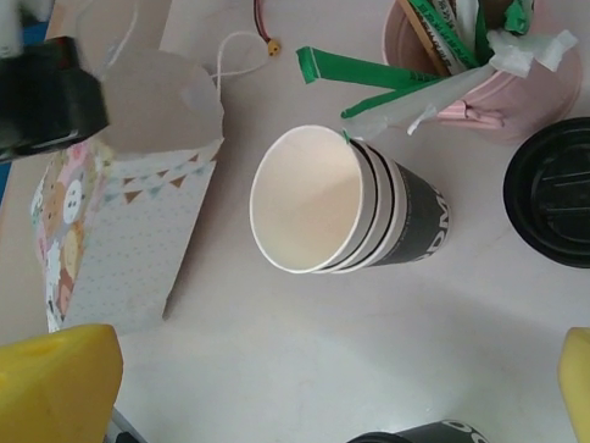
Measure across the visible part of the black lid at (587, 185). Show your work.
True size ≈ 8.9 cm
Edges: (587, 118), (587, 266)
Size in pixels = 266 - 118 = 148 px
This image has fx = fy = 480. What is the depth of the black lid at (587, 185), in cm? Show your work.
Depth = focal length × true size / size in pixels = 480 × 8.9 / 148 = 28.9 cm
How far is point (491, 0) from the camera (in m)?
0.296
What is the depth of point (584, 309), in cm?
30.8
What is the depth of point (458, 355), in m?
0.352
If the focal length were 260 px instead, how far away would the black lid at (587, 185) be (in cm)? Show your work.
Depth = focal length × true size / size in pixels = 260 × 8.9 / 148 = 15.6 cm
